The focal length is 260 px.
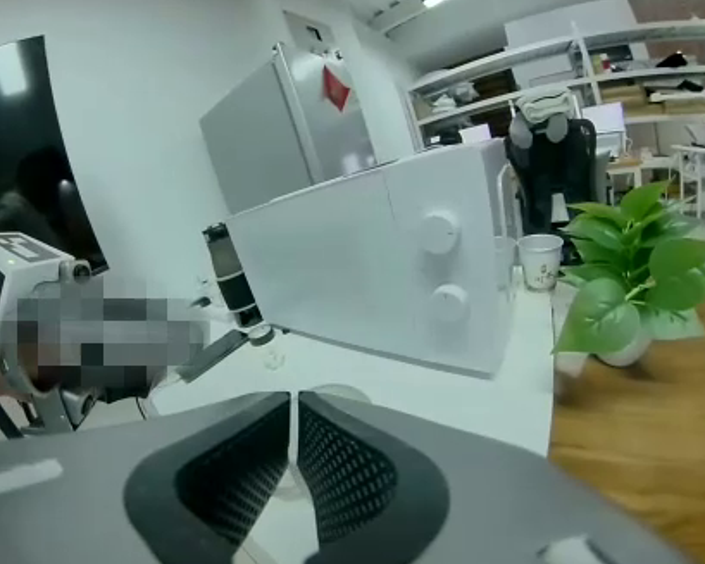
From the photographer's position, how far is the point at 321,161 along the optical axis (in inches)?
31.73

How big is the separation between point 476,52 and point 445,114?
1860 mm

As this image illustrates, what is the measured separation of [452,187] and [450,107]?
3177mm

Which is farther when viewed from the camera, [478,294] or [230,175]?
[230,175]

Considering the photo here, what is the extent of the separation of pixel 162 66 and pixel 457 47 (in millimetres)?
3934

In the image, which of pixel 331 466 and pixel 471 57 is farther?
pixel 471 57

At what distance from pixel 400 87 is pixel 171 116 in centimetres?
284.4

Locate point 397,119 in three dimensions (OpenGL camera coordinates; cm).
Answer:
(54.1, 173.2, -257.0)

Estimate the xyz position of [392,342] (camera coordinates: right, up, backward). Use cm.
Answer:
(5.5, -8.2, -35.8)

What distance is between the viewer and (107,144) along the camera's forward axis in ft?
2.137

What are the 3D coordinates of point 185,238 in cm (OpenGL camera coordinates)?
(-71.0, 18.5, -95.6)

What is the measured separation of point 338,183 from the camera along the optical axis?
0.965 ft

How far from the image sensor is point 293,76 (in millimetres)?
692

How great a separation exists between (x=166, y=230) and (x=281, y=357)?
855 mm

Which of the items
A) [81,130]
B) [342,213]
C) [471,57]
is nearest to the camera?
[342,213]

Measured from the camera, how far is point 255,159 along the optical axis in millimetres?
883

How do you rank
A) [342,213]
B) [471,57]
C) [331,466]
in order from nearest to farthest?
[331,466] → [342,213] → [471,57]

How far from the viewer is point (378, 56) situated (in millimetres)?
2385

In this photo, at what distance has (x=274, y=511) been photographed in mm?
197

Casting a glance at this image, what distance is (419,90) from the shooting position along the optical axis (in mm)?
2697

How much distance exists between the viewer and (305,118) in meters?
0.741

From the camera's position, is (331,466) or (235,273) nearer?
(331,466)

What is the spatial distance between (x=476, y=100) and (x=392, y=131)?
2322 mm
